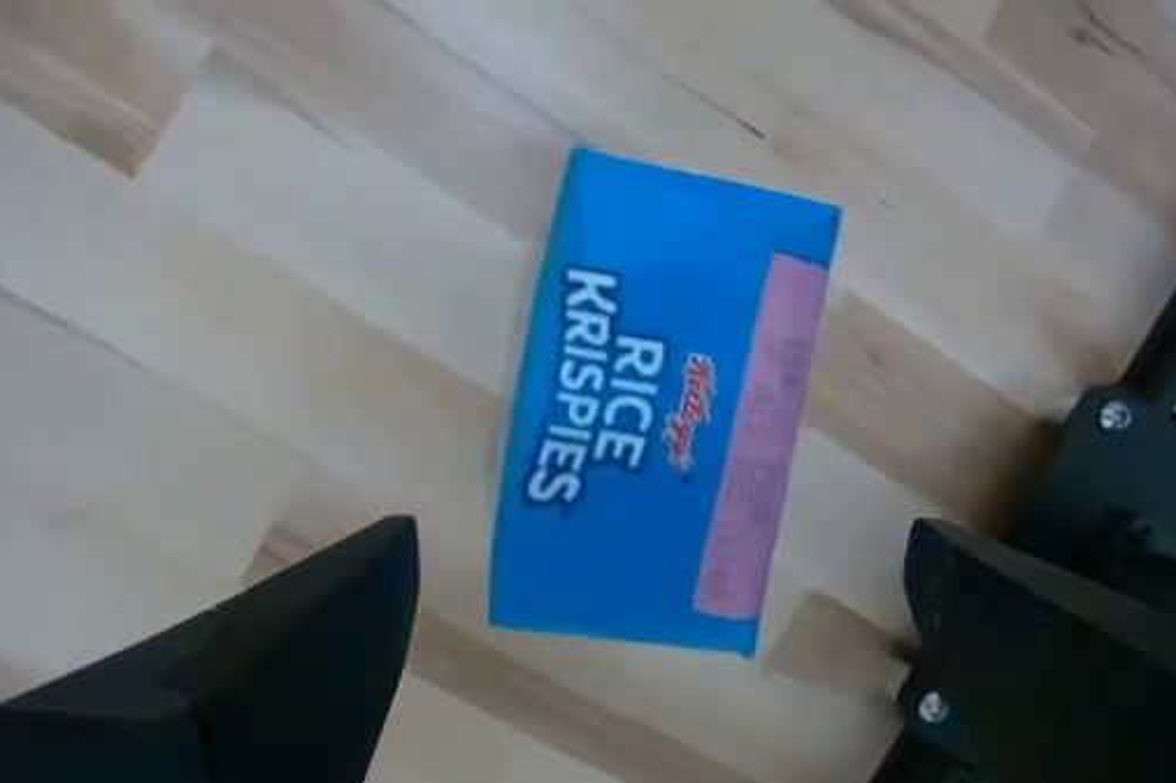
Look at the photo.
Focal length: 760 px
### What gripper opening do I need for the blue cereal box? Measure in inches. Just the number.
1.6

### Need the blue cereal box's length. Measure in inches. Just the number.
2.7

